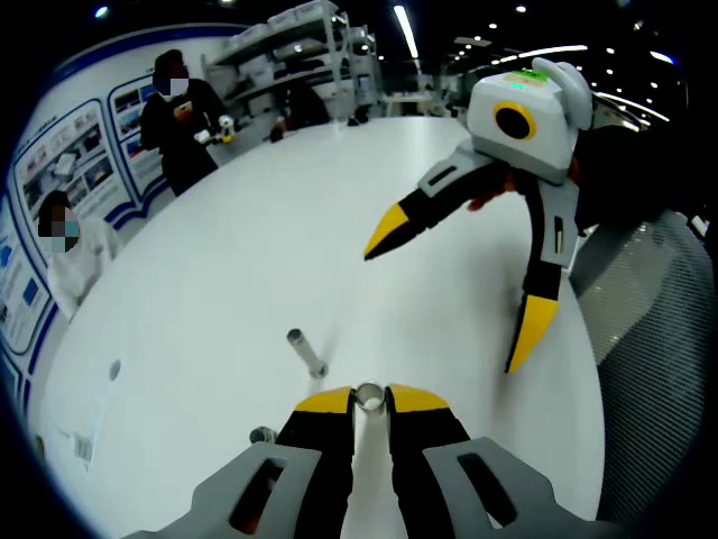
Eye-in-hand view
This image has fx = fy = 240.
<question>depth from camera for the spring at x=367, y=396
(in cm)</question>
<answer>11.5 centimeters.</answer>
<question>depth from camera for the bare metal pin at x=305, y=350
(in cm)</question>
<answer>15.6 centimeters.</answer>
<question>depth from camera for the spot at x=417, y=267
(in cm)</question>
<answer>26.4 centimeters.</answer>
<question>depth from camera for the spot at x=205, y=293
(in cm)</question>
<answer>28.1 centimeters.</answer>
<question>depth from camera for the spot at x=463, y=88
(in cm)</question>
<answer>319.9 centimeters.</answer>
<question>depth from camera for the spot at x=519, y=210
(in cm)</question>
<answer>33.1 centimeters.</answer>
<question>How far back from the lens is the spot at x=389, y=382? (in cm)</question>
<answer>17.5 centimeters.</answer>
